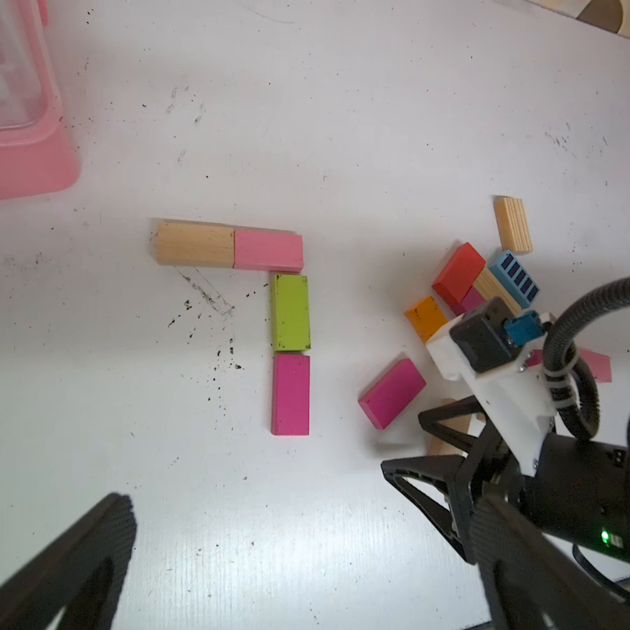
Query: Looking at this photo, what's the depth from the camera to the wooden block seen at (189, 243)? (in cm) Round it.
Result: The wooden block seen at (189, 243) sits about 28 cm away.
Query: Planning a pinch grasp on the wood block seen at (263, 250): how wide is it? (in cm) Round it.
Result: Just about 3 cm.
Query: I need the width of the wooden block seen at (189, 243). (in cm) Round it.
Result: About 3 cm, judging by the image.
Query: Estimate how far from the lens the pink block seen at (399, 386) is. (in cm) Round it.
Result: Somewhere near 32 cm.
